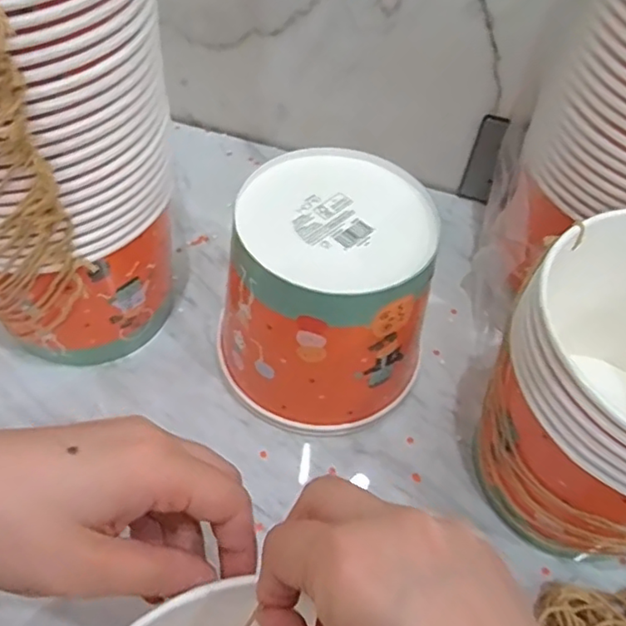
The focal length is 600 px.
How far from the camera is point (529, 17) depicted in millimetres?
465

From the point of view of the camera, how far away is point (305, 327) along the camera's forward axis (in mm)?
363

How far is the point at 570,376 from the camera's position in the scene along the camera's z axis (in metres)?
0.280

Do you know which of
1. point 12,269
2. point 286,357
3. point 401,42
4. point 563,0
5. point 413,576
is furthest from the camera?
point 401,42

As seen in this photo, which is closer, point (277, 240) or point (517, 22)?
point (277, 240)

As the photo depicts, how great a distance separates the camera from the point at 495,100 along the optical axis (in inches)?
20.56

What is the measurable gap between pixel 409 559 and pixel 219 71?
52.4 cm

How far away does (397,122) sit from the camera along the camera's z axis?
57.2 centimetres

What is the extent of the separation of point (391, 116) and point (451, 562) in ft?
1.536

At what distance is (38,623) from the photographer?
359mm

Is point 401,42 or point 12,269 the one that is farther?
point 401,42

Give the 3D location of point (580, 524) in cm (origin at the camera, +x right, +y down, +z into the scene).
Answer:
(15.2, 12.0, 34.5)

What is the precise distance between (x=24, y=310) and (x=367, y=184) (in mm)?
243

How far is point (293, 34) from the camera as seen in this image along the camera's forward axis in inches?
21.17

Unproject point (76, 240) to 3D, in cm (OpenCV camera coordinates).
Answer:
(-13.5, -4.1, 33.9)

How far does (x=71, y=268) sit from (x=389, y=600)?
26.2 cm

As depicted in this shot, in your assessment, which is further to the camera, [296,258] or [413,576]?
[296,258]

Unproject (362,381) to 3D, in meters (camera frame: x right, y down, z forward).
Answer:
(0.033, 0.046, 0.402)

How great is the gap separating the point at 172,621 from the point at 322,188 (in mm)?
270

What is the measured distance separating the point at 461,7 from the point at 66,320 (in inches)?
15.20

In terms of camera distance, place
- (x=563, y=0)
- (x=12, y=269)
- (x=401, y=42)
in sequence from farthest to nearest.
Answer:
(x=401, y=42) → (x=563, y=0) → (x=12, y=269)

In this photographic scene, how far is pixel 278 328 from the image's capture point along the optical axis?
371mm

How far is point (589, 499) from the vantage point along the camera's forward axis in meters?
0.324
